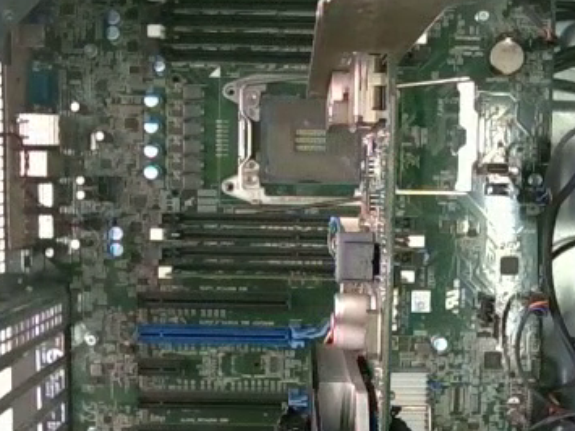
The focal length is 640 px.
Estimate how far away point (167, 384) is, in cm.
38.4
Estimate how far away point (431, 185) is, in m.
0.375
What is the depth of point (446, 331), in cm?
38.4
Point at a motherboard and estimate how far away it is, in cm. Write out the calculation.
Pixel: (211, 192)
Edge pixels: (52, 244), (535, 244)
Span in the image = 535 - 52 = 483 px
Physical span ≈ 28.6 cm
Distance from the camera = focal length * physical span / span in the image = 640 * 28.6 / 483 = 37.9 cm
